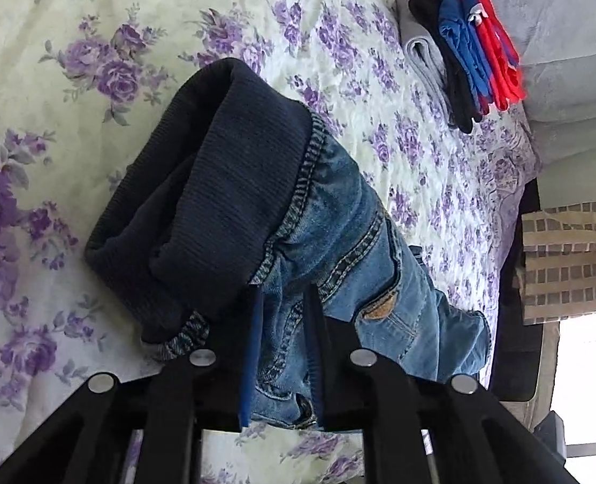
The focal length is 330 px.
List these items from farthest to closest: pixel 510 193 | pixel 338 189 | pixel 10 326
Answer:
pixel 510 193, pixel 338 189, pixel 10 326

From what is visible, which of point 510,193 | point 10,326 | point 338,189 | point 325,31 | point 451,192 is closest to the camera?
point 10,326

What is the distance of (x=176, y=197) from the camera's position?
0.11 meters

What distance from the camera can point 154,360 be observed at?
120 mm

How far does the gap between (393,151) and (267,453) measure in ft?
1.01

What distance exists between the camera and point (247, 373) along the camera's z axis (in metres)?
0.08

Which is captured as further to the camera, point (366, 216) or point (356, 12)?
point (356, 12)

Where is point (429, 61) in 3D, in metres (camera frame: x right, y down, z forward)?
(0.210, -0.274, 0.427)

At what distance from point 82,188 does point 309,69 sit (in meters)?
0.20

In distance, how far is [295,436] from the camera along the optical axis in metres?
0.19

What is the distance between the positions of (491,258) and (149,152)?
86.1 cm

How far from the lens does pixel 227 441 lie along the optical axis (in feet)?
0.49

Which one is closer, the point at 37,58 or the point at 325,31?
the point at 37,58

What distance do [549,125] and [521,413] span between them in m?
0.94

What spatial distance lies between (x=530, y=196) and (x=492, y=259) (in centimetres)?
40.5

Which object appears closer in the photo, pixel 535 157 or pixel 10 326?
pixel 10 326

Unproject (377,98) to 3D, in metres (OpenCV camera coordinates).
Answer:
(0.087, -0.153, 0.323)

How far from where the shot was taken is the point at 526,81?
0.69 m

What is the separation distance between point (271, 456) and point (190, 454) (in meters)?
0.16

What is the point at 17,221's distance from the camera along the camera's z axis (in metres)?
0.08

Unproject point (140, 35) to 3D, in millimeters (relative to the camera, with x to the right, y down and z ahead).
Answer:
(-72, -93, 116)

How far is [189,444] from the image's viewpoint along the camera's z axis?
0.05m

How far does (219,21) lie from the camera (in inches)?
5.91
